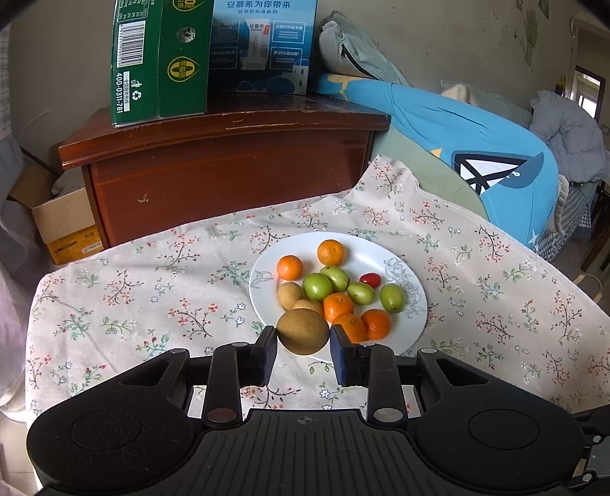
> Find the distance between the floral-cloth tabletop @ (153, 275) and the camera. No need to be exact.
About 31 centimetres.
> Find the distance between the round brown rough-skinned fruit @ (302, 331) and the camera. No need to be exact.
About 14 centimetres.
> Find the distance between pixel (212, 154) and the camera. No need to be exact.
About 33 centimetres.
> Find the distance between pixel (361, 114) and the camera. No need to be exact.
About 39 centimetres.
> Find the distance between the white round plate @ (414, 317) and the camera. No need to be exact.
About 29 centimetres.
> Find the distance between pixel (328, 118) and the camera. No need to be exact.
About 37 centimetres.
